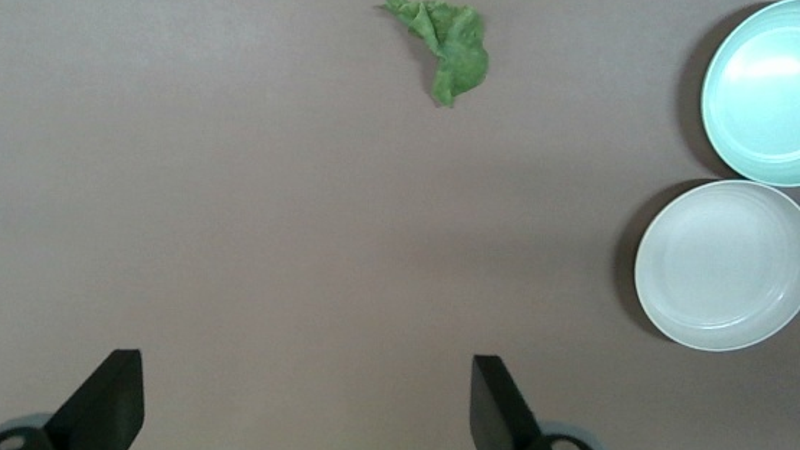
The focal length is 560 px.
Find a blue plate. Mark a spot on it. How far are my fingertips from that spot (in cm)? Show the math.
Where the fingertips would meet: at (308, 382), depth ≈ 16.4 cm
Blue plate: at (750, 100), depth ≈ 59.6 cm
Forward = object depth − fingertip depth = 59.6 − 16.4 = 43.2 cm
Right of the fingertips ≈ 44.9 cm
Down from the fingertips ≈ -13.8 cm
Distance = √(forward² + right² + down²) = √(43.2² + 44.9² + (-13.8)²) = 63.8 cm
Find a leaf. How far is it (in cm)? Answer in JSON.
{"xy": [449, 28], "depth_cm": 57.0}
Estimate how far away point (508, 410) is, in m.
0.121
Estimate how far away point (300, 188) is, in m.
0.630
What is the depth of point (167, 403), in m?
0.674
